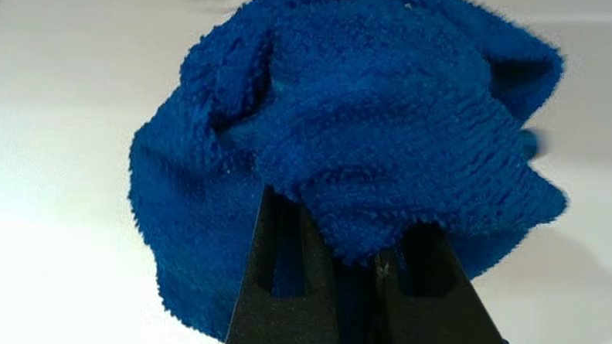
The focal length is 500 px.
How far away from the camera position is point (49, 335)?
0.301 metres

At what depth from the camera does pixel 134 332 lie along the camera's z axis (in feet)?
0.977

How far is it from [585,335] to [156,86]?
1.059 feet

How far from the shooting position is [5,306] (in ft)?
1.013

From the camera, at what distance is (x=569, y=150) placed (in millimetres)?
354

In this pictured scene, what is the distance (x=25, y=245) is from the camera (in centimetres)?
32.0

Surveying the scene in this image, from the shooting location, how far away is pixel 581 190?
348mm

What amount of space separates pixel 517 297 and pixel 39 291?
30.4 centimetres

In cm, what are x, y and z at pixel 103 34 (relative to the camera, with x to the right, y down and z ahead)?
(-15.2, -10.3, 36.9)

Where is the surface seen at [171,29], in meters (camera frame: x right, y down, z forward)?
(-0.098, -0.104, 0.361)

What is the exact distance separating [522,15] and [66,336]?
1.087 ft

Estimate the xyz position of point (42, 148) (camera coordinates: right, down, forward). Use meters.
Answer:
(-0.183, -0.016, 0.341)

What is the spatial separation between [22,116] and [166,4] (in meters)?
0.132

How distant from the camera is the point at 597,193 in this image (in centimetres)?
34.7

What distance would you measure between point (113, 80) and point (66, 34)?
0.061 metres

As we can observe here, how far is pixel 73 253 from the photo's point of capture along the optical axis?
0.316 m

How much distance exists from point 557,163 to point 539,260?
70 mm

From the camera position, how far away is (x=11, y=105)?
0.354 metres
